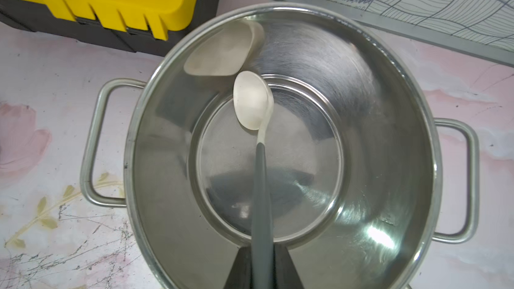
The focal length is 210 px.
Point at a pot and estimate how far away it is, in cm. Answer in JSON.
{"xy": [333, 224], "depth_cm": 30.9}
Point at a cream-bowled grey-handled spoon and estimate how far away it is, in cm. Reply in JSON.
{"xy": [251, 91], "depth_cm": 27.5}
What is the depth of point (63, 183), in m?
0.329
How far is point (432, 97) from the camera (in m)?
0.358
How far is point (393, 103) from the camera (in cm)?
20.7
